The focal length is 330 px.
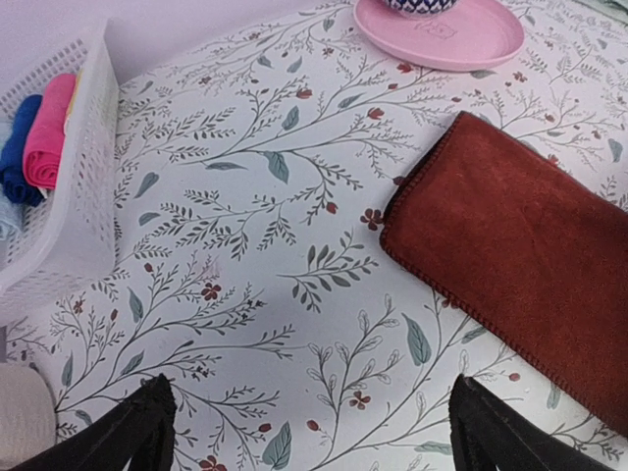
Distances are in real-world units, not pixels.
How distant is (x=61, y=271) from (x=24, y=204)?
203 millimetres

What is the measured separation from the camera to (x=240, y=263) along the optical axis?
0.239 meters

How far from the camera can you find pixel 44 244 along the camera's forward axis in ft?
0.482

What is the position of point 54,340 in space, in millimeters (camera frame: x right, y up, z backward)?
(-237, -101, -235)

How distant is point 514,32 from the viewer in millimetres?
289

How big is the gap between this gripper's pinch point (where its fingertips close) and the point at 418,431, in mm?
123

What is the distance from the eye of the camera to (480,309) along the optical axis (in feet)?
0.620

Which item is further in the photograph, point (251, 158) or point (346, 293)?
point (251, 158)

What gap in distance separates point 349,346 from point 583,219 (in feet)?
0.648

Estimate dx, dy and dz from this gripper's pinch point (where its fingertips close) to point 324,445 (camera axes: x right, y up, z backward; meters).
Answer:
(0.008, -0.080, -0.083)

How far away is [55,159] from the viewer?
0.261m

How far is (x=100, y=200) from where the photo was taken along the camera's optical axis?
0.239m

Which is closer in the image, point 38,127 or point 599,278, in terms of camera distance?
point 599,278

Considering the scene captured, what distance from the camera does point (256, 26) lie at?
38.2 cm

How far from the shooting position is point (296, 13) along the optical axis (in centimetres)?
38.4

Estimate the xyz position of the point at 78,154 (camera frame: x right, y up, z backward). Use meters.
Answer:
(-0.174, 0.057, -0.206)

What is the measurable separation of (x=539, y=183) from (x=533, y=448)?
216 mm

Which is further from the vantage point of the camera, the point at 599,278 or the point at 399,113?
the point at 399,113

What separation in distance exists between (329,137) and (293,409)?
8.30 inches

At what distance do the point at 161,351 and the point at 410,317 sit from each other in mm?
177

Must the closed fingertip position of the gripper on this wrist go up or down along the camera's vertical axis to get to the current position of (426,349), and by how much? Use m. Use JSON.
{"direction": "down", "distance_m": 0.023}

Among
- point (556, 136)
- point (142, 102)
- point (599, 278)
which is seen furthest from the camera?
point (142, 102)

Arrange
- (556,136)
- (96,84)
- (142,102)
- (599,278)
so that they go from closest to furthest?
(599,278) → (556,136) → (96,84) → (142,102)

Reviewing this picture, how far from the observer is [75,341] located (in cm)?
23.1

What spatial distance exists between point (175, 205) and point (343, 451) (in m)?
0.230

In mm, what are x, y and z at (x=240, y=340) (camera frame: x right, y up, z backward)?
(-47, -74, -214)

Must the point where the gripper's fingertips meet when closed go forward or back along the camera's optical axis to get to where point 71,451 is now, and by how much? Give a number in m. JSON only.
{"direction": "back", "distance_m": 0.045}
